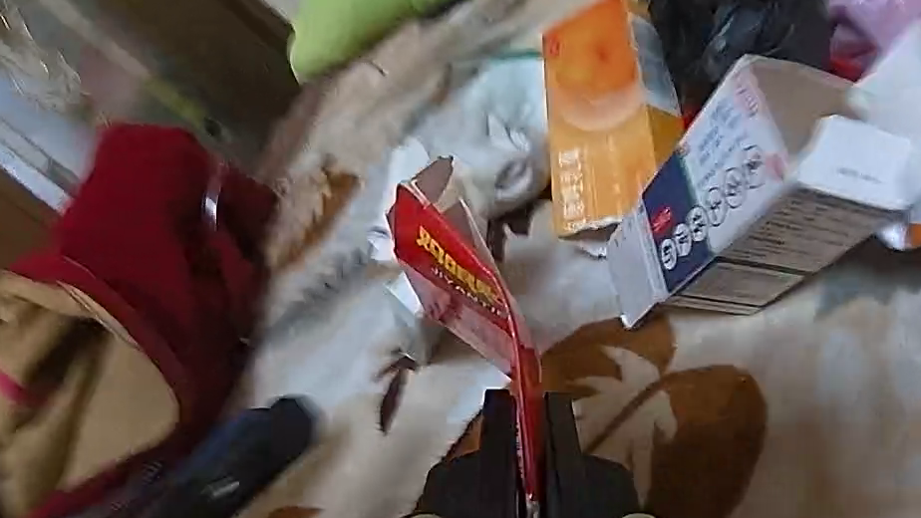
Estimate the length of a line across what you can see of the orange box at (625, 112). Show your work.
Actual size ≈ 5.2 cm
Edges: (547, 117), (678, 109)
Size in pixels = √((678 − 547)² + (117 − 109)²) = 131 px
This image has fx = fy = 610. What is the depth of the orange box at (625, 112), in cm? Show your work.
Distance from the camera = focal length × actual size / size in pixels = 610 × 5.2 / 131 = 24.2 cm
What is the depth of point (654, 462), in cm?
17.2
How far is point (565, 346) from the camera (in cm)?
22.8
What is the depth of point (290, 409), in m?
0.170
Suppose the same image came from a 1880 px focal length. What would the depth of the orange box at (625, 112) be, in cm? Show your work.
Distance from the camera = focal length × actual size / size in pixels = 1880 × 5.2 / 131 = 74.6 cm
